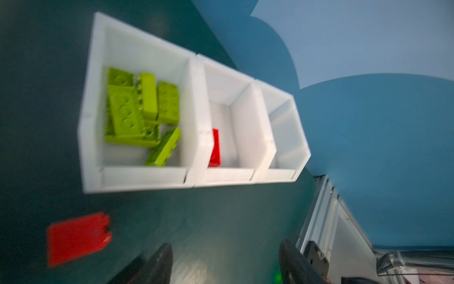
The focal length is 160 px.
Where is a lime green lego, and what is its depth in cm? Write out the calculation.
Location: (168, 90)
Edges: (168, 83), (168, 124)
Apparent size = 124 − 83 = 41 px
Real size ≈ 6.3 cm
Distance = focal length × real size / apparent size = 160 × 6.3 / 41 = 24.6 cm
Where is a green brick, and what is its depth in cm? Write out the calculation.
Location: (147, 97)
Edges: (145, 73), (149, 119)
Apparent size = √((149 − 145)² + (119 − 73)²) = 46 px
Real size ≈ 6.5 cm
Distance = focal length × real size / apparent size = 160 × 6.5 / 46 = 22.6 cm
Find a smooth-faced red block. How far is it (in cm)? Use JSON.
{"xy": [78, 237], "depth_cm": 14.8}
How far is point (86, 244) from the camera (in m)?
0.150
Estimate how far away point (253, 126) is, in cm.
29.0
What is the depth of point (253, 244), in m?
0.279
